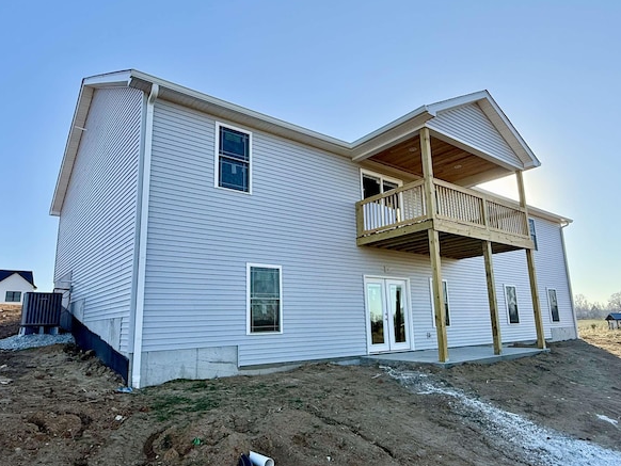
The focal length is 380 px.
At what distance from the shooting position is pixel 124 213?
7579 mm

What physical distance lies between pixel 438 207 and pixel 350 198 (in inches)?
89.0

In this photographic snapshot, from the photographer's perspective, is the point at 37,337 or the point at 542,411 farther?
the point at 37,337

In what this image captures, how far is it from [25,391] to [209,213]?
4.02 meters

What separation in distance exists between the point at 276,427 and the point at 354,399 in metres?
1.93

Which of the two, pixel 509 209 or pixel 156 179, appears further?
pixel 509 209

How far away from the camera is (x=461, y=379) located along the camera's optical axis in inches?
291

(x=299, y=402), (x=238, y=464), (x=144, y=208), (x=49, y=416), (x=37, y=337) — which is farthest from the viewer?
(x=37, y=337)

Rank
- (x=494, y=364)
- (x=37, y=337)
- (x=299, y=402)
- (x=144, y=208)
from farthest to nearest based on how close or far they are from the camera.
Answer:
(x=37, y=337), (x=494, y=364), (x=144, y=208), (x=299, y=402)

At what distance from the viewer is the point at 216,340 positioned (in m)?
7.12

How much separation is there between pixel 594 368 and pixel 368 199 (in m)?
7.43

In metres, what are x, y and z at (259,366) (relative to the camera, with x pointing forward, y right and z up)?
(7.54, -1.00, -2.63)

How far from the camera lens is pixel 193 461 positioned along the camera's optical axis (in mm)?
3422

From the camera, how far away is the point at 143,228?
6659 millimetres

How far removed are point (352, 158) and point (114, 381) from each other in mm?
7314

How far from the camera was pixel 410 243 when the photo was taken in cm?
988

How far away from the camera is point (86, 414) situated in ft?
14.8

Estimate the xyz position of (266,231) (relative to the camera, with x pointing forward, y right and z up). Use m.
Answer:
(8.28, -0.95, 0.02)

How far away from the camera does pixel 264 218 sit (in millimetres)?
8297

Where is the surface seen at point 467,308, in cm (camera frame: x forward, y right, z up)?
(1231, 505, -244)

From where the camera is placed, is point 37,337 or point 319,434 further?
point 37,337

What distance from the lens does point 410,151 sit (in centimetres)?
1036

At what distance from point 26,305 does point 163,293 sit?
7.57 metres
